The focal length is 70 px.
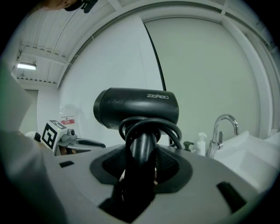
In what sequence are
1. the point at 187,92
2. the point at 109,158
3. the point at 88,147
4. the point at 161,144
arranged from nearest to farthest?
1. the point at 109,158
2. the point at 88,147
3. the point at 161,144
4. the point at 187,92

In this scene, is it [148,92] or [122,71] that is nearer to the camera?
[148,92]

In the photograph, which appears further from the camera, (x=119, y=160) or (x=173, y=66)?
(x=173, y=66)

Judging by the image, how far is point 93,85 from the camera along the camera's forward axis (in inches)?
24.12

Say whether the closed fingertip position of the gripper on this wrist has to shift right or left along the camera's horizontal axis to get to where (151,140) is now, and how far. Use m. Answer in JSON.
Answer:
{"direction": "right", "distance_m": 0.023}

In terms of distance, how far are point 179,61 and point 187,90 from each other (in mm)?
279

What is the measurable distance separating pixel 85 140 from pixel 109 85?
0.488 meters

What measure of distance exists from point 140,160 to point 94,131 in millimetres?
764

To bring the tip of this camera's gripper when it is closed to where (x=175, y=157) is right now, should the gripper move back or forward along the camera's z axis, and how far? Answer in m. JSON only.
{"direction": "back", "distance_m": 0.053}

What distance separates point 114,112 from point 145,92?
0.187 feet

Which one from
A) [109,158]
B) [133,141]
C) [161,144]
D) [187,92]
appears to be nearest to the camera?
[109,158]

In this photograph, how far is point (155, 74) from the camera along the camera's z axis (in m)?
0.385

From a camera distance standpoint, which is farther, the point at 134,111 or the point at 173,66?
the point at 173,66

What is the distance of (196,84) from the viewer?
42.0 centimetres

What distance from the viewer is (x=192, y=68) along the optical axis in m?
0.421

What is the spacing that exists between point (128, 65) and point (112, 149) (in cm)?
56.5

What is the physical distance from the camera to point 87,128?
675mm

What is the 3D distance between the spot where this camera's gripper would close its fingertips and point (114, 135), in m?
0.481

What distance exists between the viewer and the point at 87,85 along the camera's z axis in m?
0.673

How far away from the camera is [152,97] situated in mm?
99

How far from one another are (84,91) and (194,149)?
1211mm

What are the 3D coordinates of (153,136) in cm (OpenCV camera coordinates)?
(1.9, 3.7, 9.5)

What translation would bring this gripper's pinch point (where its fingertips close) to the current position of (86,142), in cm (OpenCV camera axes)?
(-18.2, 5.4, 7.0)

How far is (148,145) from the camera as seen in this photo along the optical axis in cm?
8.4

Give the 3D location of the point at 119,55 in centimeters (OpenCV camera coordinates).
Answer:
(-20.1, -53.2, 49.1)

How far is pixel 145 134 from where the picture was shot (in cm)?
9.1

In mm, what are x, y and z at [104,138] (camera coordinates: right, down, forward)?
(-352, 255, 560)
